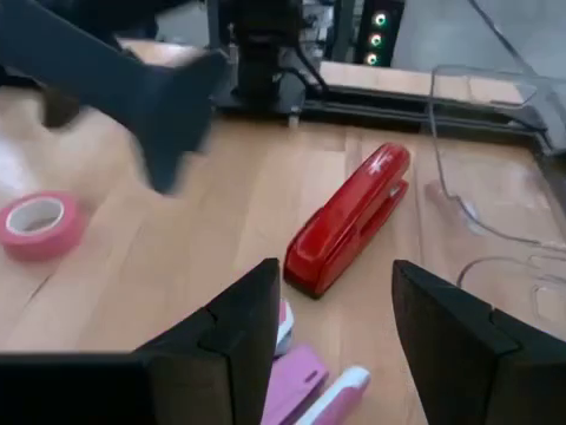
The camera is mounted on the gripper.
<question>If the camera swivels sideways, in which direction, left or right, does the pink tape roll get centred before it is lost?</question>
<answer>Left.</answer>
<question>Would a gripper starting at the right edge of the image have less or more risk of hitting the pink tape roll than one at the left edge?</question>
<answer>Less.</answer>
